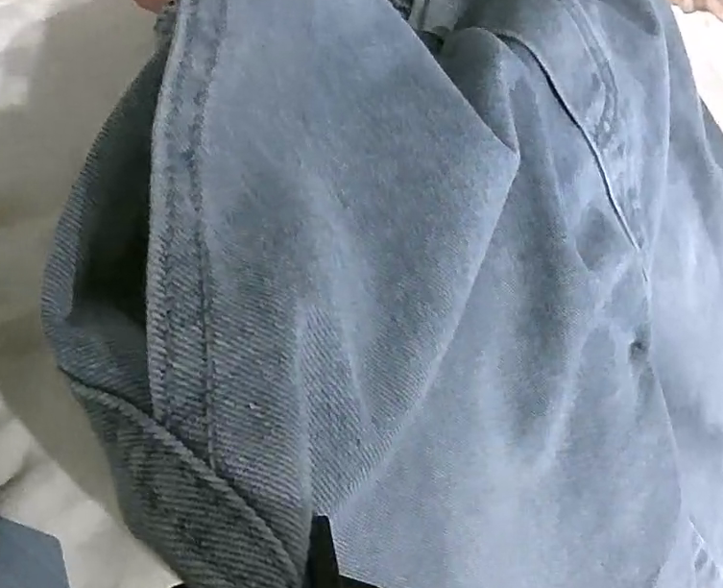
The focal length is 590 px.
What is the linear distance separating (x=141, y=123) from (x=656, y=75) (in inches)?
9.54

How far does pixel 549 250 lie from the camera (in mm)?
217

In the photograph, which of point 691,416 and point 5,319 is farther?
point 691,416

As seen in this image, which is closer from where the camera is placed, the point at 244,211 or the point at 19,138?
the point at 244,211

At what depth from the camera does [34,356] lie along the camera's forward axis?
181mm

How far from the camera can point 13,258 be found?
0.618ft

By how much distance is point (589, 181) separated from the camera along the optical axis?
0.782 ft

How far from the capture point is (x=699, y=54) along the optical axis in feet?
1.332

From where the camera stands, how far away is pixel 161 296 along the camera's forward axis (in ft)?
0.326

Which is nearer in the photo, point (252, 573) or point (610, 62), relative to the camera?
point (252, 573)

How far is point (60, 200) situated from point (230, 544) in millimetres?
166

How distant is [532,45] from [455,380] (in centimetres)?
13.9

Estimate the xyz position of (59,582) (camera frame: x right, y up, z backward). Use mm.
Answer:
(-105, -100, -169)

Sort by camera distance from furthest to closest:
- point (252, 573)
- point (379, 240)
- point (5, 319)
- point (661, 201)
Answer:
1. point (661, 201)
2. point (5, 319)
3. point (379, 240)
4. point (252, 573)

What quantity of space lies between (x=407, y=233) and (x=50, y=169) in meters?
0.147

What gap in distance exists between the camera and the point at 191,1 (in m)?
0.120

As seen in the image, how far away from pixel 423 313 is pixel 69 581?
15.4cm

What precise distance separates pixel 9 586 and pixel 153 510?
0.129 metres

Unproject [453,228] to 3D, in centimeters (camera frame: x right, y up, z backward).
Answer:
(2.3, 1.6, -14.4)

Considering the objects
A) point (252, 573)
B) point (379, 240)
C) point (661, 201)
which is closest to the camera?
point (252, 573)

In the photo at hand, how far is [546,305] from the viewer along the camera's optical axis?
213 mm

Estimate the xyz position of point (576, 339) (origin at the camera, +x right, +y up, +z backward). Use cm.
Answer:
(8.3, -1.5, -21.6)

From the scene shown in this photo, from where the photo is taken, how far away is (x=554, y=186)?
223 mm
